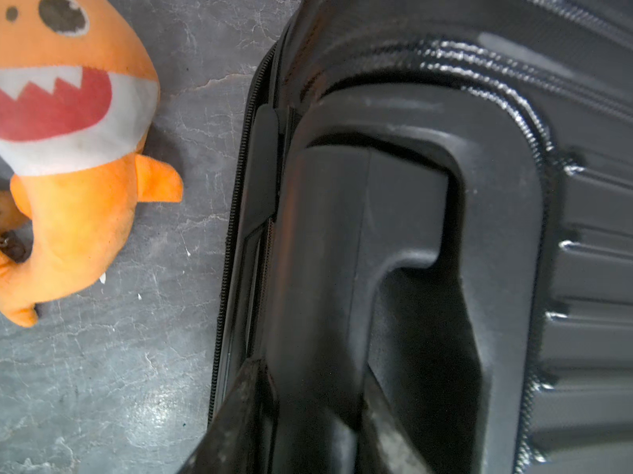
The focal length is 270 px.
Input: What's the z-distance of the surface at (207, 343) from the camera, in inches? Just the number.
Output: 9.8
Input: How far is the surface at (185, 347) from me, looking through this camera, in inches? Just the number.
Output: 9.6
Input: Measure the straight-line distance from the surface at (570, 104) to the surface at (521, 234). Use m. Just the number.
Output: 0.039
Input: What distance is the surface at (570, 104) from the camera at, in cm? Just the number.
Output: 8.0
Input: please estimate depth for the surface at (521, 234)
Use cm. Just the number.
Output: 7.8
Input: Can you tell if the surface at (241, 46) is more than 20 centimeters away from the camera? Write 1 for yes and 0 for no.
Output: 1
